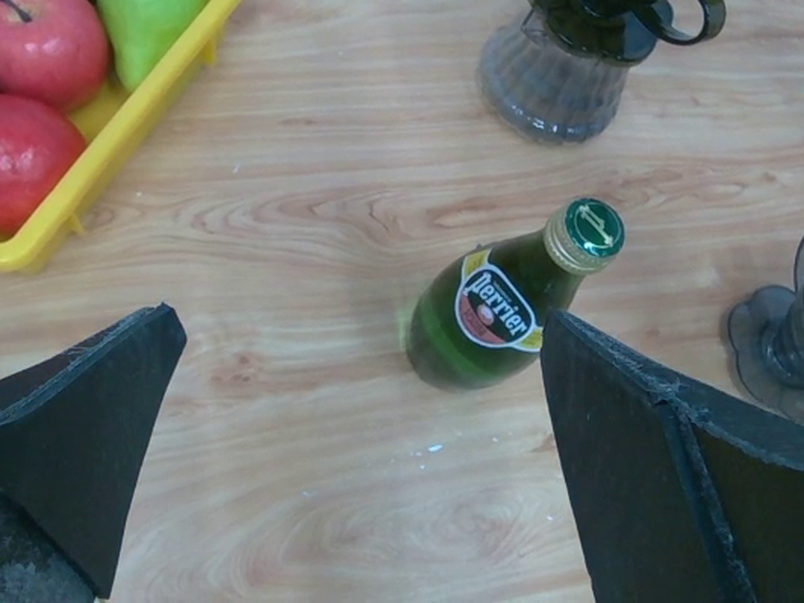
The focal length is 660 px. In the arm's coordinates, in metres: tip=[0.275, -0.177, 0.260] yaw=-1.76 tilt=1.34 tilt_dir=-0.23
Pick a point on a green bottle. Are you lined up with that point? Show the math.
Green bottle: pixel (504, 300)
Going straight down, the gripper lands at: (282, 461)
Error right in the image ≈ 0.087 m
Error up in the image ≈ 0.054 m
Image right, in the arm's axes = (cos(yaw), sin(yaw)) = (cos(-1.76), sin(-1.76)) = (-0.188, -0.982)
Image up, in the arm's axes = (-sin(yaw), cos(yaw)) = (0.982, -0.188)
Move = error right * image right + error up * image up = 0.087 * (-0.188, -0.982) + 0.054 * (0.982, -0.188) = (0.037, -0.096) m
Target = tip + move = (0.275, -0.177) + (0.037, -0.096) = (0.312, -0.273) m
Distance to move = sqrt(0.037^2 + (-0.096)^2) = 0.103 m
Lined up (within 0.02 m)? 0.103 >= 0.02, so no
